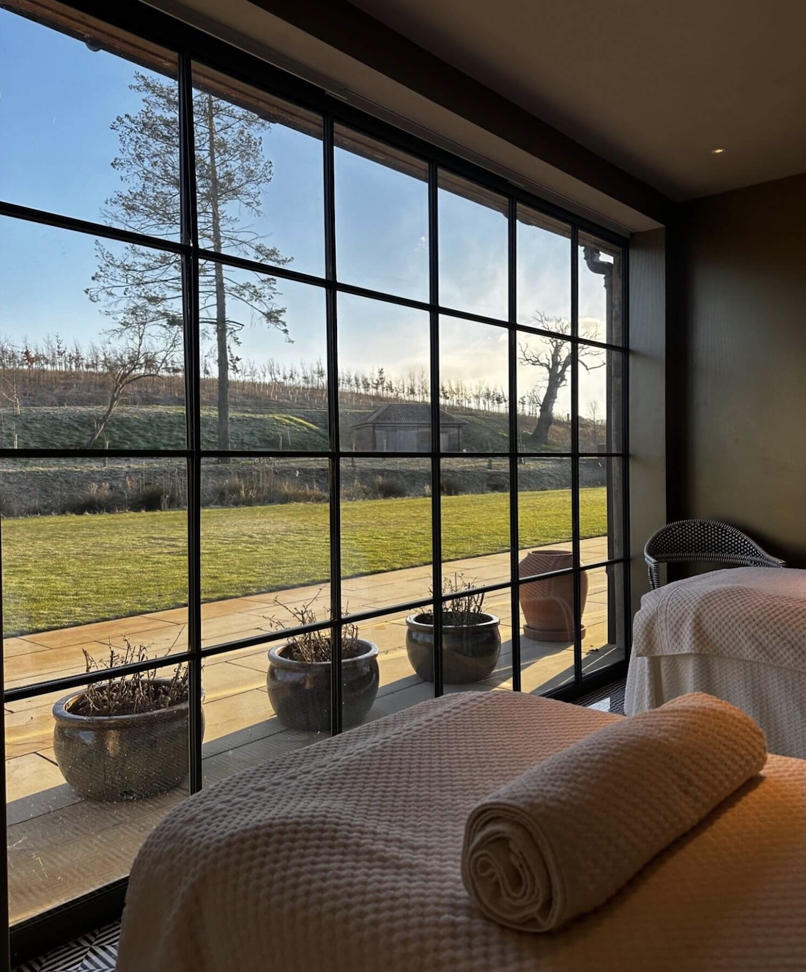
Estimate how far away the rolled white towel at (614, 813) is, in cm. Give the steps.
Edges: (472, 900), (747, 715)
True span ≈ 40.7 cm
Span in the image = √((747 - 472)² + (900 - 715)²) = 331 px
Focal length ≈ 770 px
Distance from the camera = focal length · true span / span in the image = 770 · 40.7 / 331 = 94.7 cm
